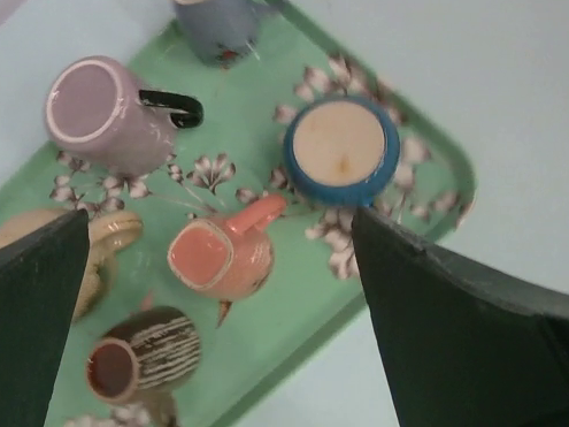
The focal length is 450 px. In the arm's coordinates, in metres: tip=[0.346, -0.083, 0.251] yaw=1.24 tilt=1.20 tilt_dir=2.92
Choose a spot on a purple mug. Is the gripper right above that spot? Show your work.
Purple mug: pixel (105, 119)
Going straight down, the gripper lands at: (308, 266)
Error right in the image: about -0.136 m
Error up in the image: about 0.109 m
Image right, in the arm's axes = (cos(yaw), sin(yaw)) = (cos(1.24), sin(1.24)) = (0.325, 0.946)
Image up, in the arm's axes = (-sin(yaw), cos(yaw)) = (-0.946, 0.325)
Move = error right * image right + error up * image up = -0.136 * (0.325, 0.946) + 0.109 * (-0.946, 0.325) = (-0.147, -0.093) m
Target = tip + move = (0.346, -0.083) + (-0.147, -0.093) = (0.199, -0.176) m
Distance to move = sqrt((-0.147)^2 + (-0.093)^2) = 0.174 m
Lined up (within 0.02 m)? 0.174 >= 0.02, so no
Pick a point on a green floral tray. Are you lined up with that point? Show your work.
Green floral tray: pixel (225, 162)
Going straight down, the gripper lands at: (308, 266)
Error right in the image: about -0.065 m
Error up in the image: about 0.092 m
Image right, in the arm's axes = (cos(yaw), sin(yaw)) = (cos(1.24), sin(1.24)) = (0.325, 0.946)
Image up, in the arm's axes = (-sin(yaw), cos(yaw)) = (-0.946, 0.325)
Move = error right * image right + error up * image up = -0.065 * (0.325, 0.946) + 0.092 * (-0.946, 0.325) = (-0.108, -0.032) m
Target = tip + move = (0.346, -0.083) + (-0.108, -0.032) = (0.238, -0.115) m
Distance to move = sqrt((-0.108)^2 + (-0.032)^2) = 0.113 m
Lined up (within 0.02 m)? 0.113 >= 0.02, so no
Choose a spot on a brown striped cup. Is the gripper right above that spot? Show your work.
Brown striped cup: pixel (148, 355)
Going straight down, the gripper lands at: (308, 266)
Error right in the image: about -0.102 m
Error up in the image: about -0.060 m
Image right, in the arm's axes = (cos(yaw), sin(yaw)) = (cos(1.24), sin(1.24)) = (0.325, 0.946)
Image up, in the arm's axes = (-sin(yaw), cos(yaw)) = (-0.946, 0.325)
Move = error right * image right + error up * image up = -0.102 * (0.325, 0.946) + (-0.060) * (-0.946, 0.325) = (0.024, -0.116) m
Target = tip + move = (0.346, -0.083) + (0.024, -0.116) = (0.370, -0.199) m
Distance to move = sqrt(0.024^2 + (-0.116)^2) = 0.118 m
Lined up (within 0.02 m)? 0.118 >= 0.02, so no
